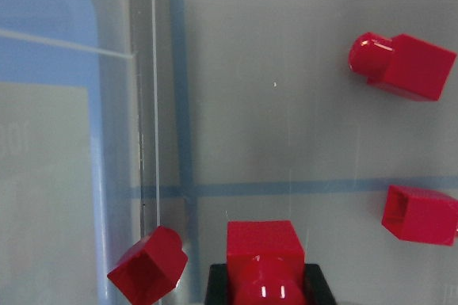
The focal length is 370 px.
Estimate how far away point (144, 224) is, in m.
0.276
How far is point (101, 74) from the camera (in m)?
0.251
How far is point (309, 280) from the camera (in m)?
0.140
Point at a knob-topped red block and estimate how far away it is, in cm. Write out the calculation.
Position in the image: (406, 66)
Opposite edges: (351, 46), (445, 80)
Size in pixels = √((445 − 351)² + (80 − 46)²) = 100 px
True size ≈ 6.0 cm
Depth = focal length × true size / size in pixels = 370 × 6.0 / 100 = 22.2 cm
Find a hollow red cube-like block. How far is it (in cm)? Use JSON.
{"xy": [148, 271], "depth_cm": 22.2}
